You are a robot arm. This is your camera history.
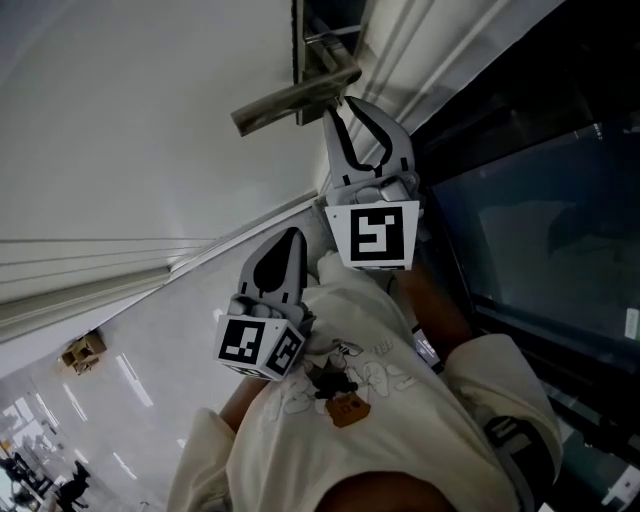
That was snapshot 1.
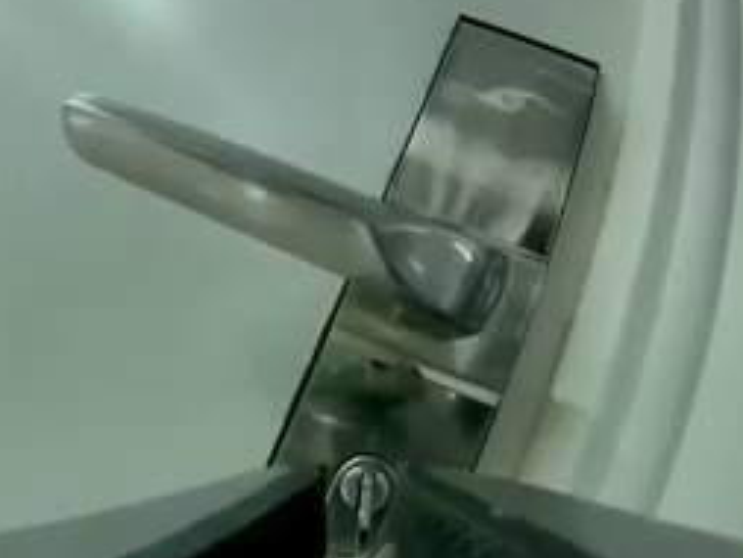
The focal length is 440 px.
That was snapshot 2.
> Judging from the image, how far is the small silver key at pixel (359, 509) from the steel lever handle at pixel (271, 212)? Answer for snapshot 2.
around 10.9 cm
